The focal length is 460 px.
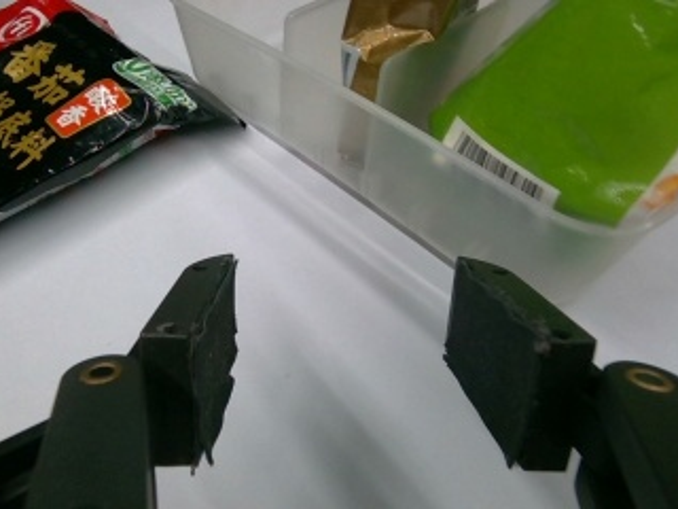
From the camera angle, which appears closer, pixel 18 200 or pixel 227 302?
pixel 227 302

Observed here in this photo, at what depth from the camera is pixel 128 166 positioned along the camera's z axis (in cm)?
20.7

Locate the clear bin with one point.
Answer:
(443,200)

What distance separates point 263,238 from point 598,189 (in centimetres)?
11.5

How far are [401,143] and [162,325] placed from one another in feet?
0.362

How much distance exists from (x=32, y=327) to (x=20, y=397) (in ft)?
0.085

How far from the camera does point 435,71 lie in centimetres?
16.8

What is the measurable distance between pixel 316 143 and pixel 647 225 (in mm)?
117

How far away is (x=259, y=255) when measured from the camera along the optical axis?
179 mm

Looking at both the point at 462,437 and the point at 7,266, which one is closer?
the point at 462,437

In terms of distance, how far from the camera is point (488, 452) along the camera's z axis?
5.46 inches

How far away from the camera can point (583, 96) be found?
118 millimetres

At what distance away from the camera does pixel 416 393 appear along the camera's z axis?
0.148m

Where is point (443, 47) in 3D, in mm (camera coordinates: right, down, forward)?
(36, -72, 164)

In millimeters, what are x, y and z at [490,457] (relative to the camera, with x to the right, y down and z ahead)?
(44, 59, 138)

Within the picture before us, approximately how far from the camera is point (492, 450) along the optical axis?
139mm

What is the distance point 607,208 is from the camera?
12.2cm
